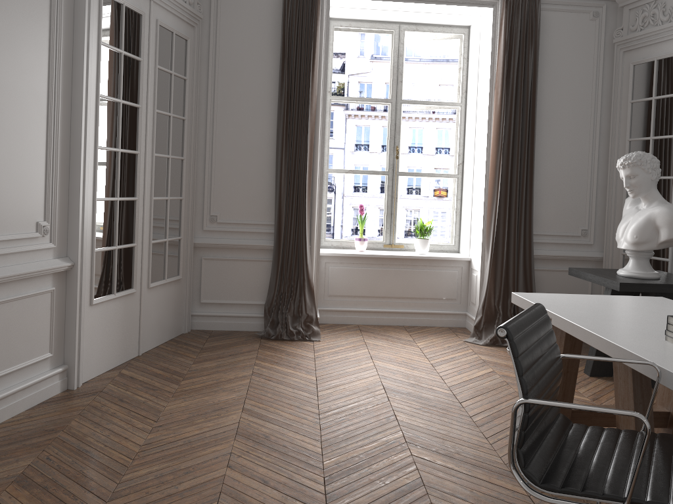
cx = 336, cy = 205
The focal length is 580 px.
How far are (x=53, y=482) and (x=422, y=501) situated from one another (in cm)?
157

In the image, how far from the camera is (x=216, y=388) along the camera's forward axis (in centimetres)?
369

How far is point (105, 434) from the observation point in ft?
9.74

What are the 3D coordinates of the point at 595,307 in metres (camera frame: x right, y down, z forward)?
(1.32, 0.53, 2.97)

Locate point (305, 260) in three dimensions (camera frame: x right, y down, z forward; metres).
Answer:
(-0.28, 0.49, 5.13)

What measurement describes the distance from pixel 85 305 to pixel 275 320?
1756 millimetres

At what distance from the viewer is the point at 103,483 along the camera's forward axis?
2.49m

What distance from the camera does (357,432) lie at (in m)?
3.12

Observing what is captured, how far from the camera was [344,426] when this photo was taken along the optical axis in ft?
10.5

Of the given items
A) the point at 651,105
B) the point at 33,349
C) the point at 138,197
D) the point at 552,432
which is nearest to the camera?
the point at 552,432

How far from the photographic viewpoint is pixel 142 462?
2.69 m

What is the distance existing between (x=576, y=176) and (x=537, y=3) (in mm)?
1599

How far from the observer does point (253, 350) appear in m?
4.58

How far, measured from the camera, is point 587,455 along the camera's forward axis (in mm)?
1770

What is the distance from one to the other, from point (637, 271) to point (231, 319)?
331cm

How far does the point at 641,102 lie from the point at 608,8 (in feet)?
3.27

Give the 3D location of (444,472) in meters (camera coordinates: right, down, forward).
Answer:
(0.50, 1.25, 2.71)

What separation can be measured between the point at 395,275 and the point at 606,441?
378cm

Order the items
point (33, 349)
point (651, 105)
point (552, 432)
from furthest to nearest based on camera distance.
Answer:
point (651, 105), point (33, 349), point (552, 432)

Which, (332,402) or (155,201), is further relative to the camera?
(155,201)

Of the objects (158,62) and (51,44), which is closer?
(51,44)

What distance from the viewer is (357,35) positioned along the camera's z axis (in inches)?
344
